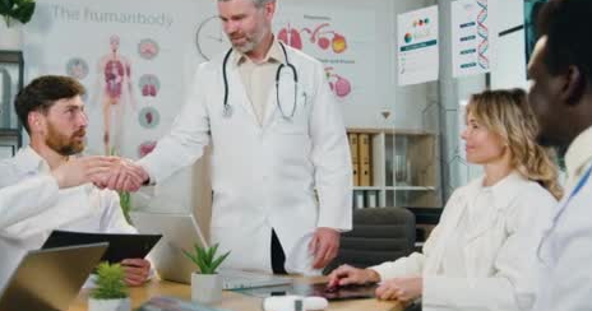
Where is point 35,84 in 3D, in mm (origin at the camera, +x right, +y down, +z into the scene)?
(-994, -270, 2715)

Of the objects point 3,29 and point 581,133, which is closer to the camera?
point 581,133

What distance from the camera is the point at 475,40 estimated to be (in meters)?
4.49

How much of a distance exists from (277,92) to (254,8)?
29 centimetres

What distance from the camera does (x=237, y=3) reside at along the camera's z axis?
7.74 feet

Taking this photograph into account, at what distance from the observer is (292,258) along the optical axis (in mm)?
2345

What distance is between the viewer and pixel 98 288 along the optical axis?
4.15 feet

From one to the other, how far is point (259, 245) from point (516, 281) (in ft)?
2.96

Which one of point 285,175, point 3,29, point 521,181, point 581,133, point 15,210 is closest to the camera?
point 581,133

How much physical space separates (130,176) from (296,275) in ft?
2.02

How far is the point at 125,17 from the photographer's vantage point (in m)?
4.75

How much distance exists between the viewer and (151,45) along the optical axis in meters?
4.79

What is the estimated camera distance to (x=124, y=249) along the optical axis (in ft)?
5.89

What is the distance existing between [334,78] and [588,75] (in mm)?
4377

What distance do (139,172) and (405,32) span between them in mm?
3008

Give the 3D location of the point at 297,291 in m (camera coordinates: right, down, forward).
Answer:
(0.00, 0.32, 1.74)

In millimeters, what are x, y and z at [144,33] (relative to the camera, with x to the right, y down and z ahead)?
(-1009, -814, 4788)

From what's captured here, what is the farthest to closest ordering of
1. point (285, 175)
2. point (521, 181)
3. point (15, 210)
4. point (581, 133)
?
point (285, 175)
point (521, 181)
point (15, 210)
point (581, 133)

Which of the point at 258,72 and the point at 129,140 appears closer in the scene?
the point at 258,72

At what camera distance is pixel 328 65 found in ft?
17.4

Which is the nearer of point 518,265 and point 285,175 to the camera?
point 518,265

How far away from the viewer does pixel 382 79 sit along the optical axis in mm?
5442

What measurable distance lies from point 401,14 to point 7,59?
2625mm
